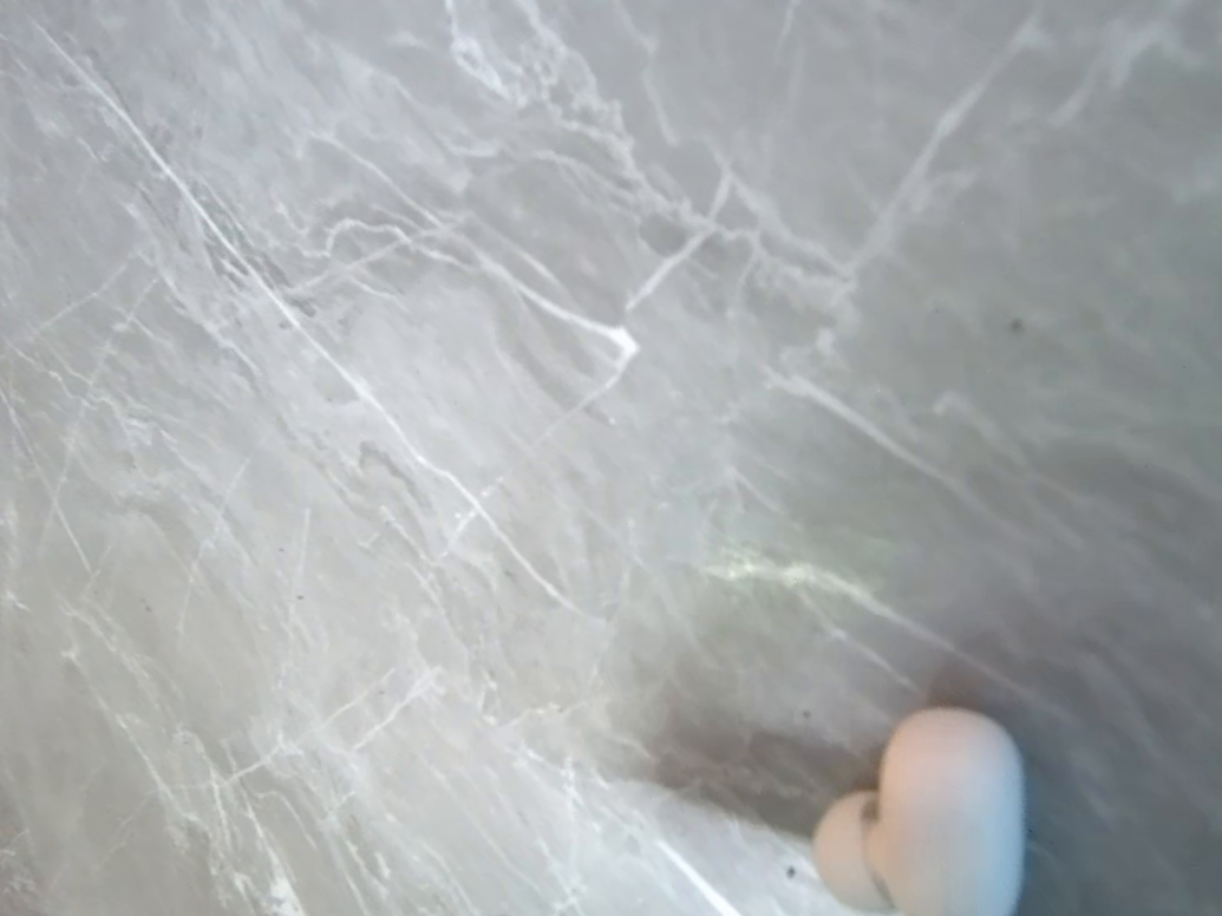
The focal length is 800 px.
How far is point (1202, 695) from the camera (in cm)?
7.6
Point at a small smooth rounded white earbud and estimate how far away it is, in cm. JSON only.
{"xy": [921, 846], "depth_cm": 8.3}
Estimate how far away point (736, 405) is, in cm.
9.5
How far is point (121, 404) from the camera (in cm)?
16.8
